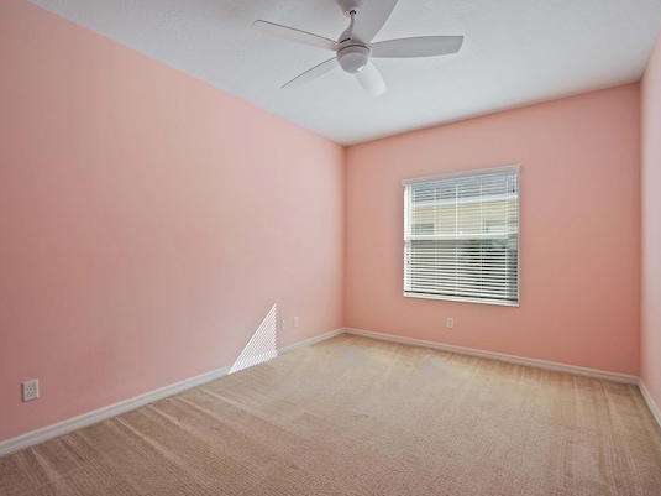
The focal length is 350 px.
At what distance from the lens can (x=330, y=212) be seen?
189 inches

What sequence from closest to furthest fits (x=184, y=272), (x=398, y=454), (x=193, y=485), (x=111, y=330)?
(x=193, y=485) → (x=398, y=454) → (x=111, y=330) → (x=184, y=272)

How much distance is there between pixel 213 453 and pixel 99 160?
2121mm

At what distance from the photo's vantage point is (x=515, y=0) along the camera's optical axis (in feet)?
7.14

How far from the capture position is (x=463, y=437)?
90.1 inches

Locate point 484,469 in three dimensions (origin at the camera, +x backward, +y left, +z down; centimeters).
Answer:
(-195, -84, 122)

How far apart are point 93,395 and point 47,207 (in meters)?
1.32

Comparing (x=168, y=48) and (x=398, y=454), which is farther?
(x=168, y=48)

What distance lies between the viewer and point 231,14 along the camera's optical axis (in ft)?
7.37

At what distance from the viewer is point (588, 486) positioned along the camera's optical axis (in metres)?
1.83

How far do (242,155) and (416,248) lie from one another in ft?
7.83

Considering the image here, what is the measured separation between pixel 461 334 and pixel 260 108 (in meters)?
3.37

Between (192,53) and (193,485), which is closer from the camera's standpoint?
(193,485)

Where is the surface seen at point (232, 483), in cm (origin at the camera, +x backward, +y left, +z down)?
(-178, 51, 122)

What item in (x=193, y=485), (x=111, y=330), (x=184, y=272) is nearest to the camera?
(x=193, y=485)

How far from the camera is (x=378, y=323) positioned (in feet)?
15.5

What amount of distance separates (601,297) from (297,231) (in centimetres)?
311

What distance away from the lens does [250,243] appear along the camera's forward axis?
11.9ft

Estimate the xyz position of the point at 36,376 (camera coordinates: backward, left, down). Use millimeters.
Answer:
(-2106, 1854, 809)

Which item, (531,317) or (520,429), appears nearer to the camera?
(520,429)

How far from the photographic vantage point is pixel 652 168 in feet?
9.14

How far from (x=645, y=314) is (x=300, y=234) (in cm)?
332

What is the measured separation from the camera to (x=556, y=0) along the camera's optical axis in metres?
2.19
